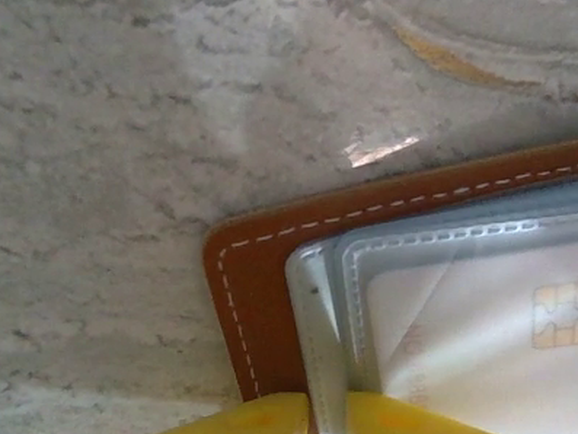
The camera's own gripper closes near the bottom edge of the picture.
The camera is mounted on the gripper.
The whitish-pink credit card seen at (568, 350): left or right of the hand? right
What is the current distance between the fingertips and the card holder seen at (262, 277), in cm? 3.1
